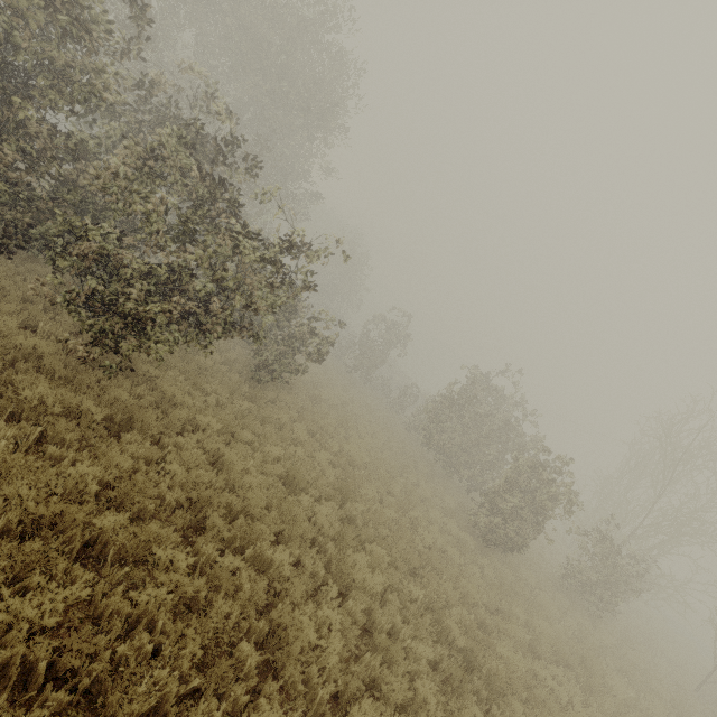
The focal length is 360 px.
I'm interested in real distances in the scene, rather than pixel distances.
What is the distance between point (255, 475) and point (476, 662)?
6.06 m

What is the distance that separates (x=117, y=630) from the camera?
156 inches

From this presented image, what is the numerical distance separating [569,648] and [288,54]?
25.7 m

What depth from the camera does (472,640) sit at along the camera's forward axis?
25.3 ft

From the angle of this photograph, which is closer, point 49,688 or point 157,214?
point 49,688

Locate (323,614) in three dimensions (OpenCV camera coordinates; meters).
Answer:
(-0.57, 4.11, 5.75)

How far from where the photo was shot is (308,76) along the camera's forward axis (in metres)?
18.5

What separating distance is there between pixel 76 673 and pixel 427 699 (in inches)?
187

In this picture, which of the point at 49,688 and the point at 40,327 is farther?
the point at 40,327

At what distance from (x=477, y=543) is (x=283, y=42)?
24971 mm

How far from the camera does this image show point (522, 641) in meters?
9.26

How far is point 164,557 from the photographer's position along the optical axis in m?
4.68

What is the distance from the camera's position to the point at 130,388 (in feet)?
26.6

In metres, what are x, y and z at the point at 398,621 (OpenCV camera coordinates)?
(0.77, 5.10, 6.96)

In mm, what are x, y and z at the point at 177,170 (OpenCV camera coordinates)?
(-3549, -3680, 7031)

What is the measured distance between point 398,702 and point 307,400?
11.4 m

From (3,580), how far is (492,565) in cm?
1326

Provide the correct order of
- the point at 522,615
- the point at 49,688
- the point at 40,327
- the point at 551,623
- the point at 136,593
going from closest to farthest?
1. the point at 49,688
2. the point at 136,593
3. the point at 40,327
4. the point at 522,615
5. the point at 551,623

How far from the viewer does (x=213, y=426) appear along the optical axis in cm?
839

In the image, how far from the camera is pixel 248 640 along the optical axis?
16.4 ft

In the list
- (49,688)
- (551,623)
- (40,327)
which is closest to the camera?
(49,688)

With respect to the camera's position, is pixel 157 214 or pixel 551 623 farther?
pixel 551 623
